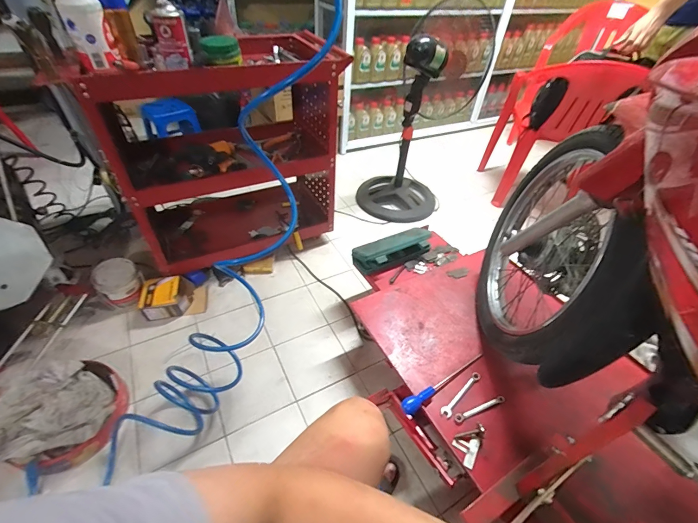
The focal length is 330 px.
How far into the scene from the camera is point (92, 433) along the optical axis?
2.479ft

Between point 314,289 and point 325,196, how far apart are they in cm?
40.0

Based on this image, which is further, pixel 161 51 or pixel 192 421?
pixel 192 421

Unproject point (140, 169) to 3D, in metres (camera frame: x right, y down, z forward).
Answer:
(-0.699, -0.310, 1.108)

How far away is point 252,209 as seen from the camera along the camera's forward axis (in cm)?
143.0

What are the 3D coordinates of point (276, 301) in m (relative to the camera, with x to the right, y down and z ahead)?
(-0.265, 0.147, 1.199)

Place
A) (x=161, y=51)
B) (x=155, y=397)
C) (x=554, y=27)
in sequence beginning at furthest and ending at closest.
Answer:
1. (x=554, y=27)
2. (x=155, y=397)
3. (x=161, y=51)

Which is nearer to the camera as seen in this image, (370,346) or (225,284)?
(370,346)

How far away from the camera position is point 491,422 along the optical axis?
76.5cm

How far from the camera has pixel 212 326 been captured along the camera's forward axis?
107.7cm

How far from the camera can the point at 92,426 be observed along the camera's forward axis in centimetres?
75.9

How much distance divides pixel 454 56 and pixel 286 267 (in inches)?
40.73

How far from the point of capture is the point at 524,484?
61.3 cm

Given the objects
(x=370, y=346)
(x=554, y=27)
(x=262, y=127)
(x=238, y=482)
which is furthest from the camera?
(x=554, y=27)

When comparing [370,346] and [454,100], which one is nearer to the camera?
[370,346]

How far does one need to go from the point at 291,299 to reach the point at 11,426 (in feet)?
2.48

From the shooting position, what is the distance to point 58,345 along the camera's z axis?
3.105 ft

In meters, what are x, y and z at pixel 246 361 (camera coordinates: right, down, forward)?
(-0.310, 0.303, 1.002)

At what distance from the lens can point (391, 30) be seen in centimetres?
158.2

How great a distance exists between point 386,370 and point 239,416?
43.9cm

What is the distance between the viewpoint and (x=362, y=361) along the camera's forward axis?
3.408 feet

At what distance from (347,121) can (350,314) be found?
116.3cm

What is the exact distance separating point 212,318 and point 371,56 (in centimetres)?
142.0
